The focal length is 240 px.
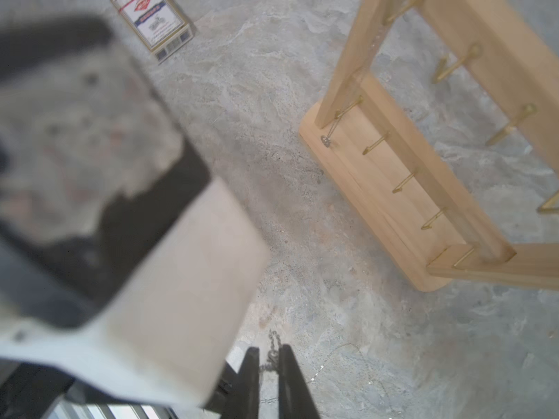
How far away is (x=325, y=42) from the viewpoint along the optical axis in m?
0.336

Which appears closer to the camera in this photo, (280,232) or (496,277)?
(496,277)

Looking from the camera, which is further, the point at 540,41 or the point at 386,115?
the point at 386,115

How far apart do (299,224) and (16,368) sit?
10.07 inches

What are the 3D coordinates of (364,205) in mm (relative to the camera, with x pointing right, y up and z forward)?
(102, 3, 293)

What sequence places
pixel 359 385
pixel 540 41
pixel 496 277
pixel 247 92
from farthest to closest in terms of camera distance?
pixel 247 92 → pixel 359 385 → pixel 496 277 → pixel 540 41

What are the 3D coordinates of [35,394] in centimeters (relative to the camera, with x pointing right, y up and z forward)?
(-7.3, -5.1, 6.3)

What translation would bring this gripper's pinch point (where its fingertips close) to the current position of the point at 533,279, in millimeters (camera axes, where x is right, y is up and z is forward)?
(189, 8, 87)

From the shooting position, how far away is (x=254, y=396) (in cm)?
6.6

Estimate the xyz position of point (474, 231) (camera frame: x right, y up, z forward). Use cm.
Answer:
(16.6, -1.8, 20.9)

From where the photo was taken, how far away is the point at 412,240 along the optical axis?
290 mm

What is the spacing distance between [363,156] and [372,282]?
0.145 metres

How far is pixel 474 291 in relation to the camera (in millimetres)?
297

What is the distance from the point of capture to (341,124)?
30.5cm

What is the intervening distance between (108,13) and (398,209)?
0.459 meters

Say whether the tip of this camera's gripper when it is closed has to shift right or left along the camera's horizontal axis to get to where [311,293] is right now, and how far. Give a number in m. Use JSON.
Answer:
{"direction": "right", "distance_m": 0.042}

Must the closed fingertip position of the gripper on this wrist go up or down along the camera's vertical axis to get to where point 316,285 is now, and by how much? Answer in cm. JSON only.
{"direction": "down", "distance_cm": 3.2}

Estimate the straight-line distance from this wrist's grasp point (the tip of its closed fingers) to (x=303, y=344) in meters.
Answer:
0.208

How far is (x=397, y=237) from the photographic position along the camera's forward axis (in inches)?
11.39

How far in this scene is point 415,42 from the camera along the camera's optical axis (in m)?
0.343

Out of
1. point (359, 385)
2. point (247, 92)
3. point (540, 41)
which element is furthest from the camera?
point (247, 92)

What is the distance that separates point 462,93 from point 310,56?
0.682 feet

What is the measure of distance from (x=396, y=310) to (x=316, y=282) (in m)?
0.101

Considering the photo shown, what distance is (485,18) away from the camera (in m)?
0.126

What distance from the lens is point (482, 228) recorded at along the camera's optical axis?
0.680ft

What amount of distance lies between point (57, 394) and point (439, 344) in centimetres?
35.3

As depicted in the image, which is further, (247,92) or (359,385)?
(247,92)
